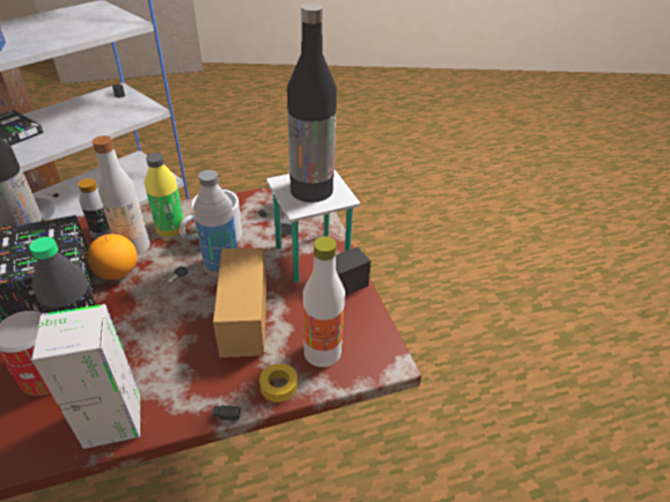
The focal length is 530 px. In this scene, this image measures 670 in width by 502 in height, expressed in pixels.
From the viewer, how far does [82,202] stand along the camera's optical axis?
99.7cm

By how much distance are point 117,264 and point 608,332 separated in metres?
1.610

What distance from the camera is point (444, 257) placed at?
2.077 meters

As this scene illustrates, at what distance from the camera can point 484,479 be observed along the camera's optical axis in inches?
55.44

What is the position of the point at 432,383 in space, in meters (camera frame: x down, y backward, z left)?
(0.411, -1.634, -0.302)

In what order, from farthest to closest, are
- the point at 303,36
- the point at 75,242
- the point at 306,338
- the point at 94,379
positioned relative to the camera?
the point at 75,242 > the point at 306,338 > the point at 303,36 > the point at 94,379

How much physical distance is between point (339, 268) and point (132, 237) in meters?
0.394

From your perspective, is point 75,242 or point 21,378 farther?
point 75,242

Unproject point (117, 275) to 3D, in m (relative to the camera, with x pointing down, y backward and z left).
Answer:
(0.044, -0.938, 0.381)

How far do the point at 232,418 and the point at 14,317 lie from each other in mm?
336

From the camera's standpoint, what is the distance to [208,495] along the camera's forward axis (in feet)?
4.459

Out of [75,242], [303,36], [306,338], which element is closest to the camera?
[303,36]

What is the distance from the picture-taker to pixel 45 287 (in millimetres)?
726

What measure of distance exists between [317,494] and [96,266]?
0.836 meters

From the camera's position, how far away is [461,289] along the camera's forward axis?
6.380 ft

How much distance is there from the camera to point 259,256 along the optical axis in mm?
898

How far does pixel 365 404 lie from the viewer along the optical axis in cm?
157.2

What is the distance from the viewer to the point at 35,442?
0.729 metres

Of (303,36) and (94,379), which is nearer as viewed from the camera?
(94,379)

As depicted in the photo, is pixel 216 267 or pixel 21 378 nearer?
pixel 21 378

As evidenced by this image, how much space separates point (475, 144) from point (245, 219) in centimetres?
193.5

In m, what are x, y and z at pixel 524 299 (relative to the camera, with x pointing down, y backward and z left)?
(0.175, -1.919, -0.693)

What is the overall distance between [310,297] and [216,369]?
8.16 inches
